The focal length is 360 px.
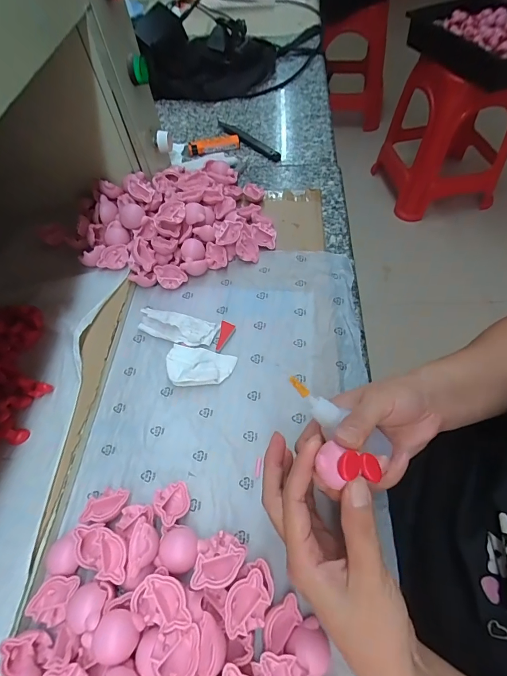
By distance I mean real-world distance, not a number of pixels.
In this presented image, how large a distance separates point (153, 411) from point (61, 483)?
0.300 feet

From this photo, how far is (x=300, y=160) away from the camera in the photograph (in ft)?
1.829

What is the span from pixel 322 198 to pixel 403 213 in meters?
1.311

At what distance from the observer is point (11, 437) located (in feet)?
1.026

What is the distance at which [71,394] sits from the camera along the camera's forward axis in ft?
1.107

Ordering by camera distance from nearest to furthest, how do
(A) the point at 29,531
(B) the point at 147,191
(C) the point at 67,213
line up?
(A) the point at 29,531
(B) the point at 147,191
(C) the point at 67,213

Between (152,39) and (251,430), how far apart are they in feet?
2.569

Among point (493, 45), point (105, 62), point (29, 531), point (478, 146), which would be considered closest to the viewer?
point (29, 531)

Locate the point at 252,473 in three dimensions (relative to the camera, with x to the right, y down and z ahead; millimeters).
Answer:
(-1, 111, 299)

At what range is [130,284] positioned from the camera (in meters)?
0.408

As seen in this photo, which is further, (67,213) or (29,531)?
(67,213)

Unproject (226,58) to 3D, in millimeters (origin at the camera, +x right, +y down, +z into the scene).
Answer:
(-52, -535, 697)

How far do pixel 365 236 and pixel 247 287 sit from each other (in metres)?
1.432

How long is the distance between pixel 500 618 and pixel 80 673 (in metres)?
0.291

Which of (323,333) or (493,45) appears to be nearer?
(323,333)

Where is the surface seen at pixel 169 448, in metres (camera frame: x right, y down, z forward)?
(-0.073, 0.096, 0.316)

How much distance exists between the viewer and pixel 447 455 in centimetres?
36.3

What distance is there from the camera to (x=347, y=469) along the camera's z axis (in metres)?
0.200

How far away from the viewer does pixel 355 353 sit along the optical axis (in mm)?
364

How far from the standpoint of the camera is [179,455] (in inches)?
12.29

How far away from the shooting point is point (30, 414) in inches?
13.00

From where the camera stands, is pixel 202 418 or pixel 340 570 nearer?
pixel 340 570

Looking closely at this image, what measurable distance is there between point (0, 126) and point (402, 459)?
52.5 cm
